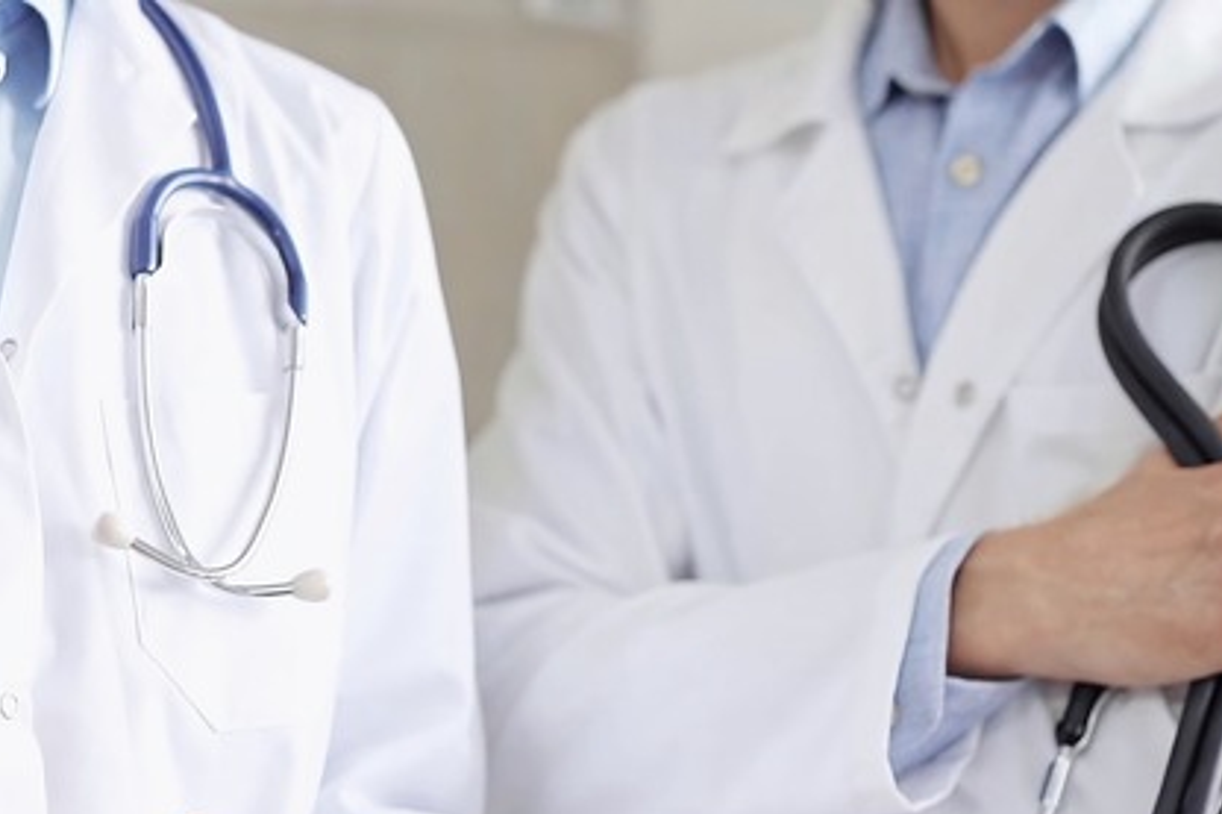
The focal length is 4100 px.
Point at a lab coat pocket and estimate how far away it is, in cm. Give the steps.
Pixel: (215, 530)
Edge pixels: (189, 386), (265, 727)
Span in pixels = sqrt((265 - 189)^2 + (727 - 386)^2) = 349 px
Real span: about 11.9 cm
Depth = focal length * real span / span in pixels = 4100 * 11.9 / 349 = 139.8 cm
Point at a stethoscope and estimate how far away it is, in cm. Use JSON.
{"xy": [1214, 709], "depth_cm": 146.7}
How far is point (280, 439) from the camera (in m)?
1.42
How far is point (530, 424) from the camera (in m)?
1.70
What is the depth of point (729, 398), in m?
1.68
